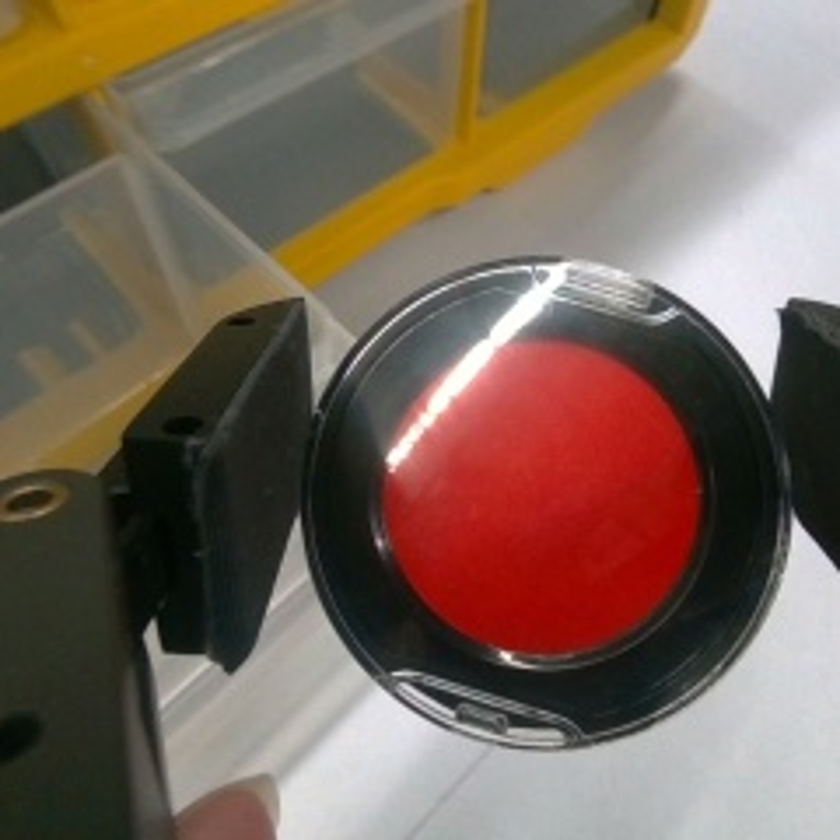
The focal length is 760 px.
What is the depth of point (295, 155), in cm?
23.3
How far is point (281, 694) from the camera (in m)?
0.205
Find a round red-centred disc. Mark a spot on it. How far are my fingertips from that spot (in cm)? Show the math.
Where the fingertips would meet: pixel (527, 387), depth: about 10.8 cm
Round red-centred disc: pixel (540, 474), depth: about 8.6 cm
Ahead = object depth - fingertip depth = 8.6 - 10.8 = -2.2 cm
Right of the fingertips: about 0.1 cm
Down from the fingertips: about 1.1 cm
Distance = sqrt(ahead^2 + right^2 + down^2) = sqrt((-2.2)^2 + 0.1^2 + 1.1^2) = 2.5 cm
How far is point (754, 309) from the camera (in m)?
0.290
